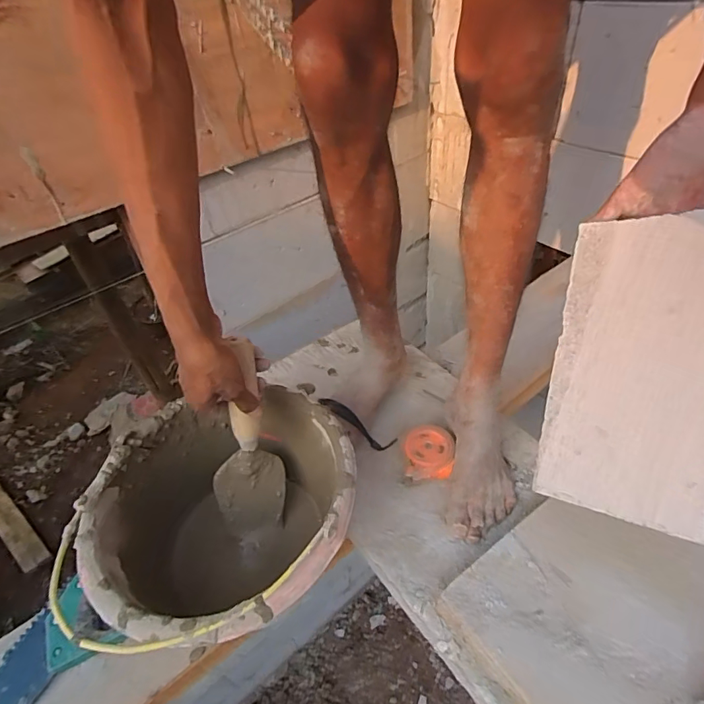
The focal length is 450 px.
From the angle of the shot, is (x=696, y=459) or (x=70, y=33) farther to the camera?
(x=70, y=33)

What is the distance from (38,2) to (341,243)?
434 millimetres

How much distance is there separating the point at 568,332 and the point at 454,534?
1.151ft

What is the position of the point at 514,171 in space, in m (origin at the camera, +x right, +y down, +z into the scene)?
(0.167, -0.186, 0.464)

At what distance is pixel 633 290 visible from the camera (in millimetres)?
303

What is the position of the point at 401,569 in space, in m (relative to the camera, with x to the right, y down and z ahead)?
(0.062, 0.270, 0.559)

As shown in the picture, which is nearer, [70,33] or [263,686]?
[70,33]

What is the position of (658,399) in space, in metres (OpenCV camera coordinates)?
(0.186, 0.029, 0.274)

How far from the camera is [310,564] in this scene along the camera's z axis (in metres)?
0.422

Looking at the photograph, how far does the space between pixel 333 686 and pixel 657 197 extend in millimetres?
2401

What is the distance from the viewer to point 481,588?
0.493 m

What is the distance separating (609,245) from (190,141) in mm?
333

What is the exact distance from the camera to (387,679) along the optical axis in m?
2.033

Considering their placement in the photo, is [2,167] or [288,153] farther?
[288,153]

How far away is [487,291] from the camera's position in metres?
0.552

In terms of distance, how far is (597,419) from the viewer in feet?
0.971

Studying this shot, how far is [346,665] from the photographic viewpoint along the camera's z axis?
211.3 centimetres

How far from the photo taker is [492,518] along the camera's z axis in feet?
1.905

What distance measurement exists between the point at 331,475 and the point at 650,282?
44.1 cm

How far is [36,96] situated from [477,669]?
0.829m

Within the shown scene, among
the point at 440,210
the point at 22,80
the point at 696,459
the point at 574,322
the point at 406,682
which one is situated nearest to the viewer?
the point at 696,459

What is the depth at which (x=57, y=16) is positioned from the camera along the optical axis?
0.528 metres

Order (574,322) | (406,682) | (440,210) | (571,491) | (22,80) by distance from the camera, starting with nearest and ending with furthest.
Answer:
(571,491) → (574,322) → (22,80) → (440,210) → (406,682)
